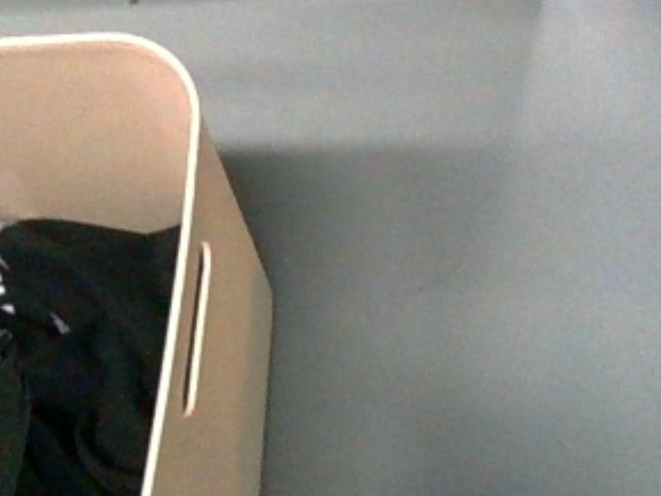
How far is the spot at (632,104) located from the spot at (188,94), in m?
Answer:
About 0.356m apart.
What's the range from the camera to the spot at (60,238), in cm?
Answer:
That's 54.2cm.
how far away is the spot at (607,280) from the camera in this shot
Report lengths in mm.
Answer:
Close to 577mm.
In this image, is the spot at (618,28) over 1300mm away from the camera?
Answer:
No.
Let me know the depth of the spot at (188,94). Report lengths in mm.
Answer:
I'd estimate 387mm.
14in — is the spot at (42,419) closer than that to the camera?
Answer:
No.
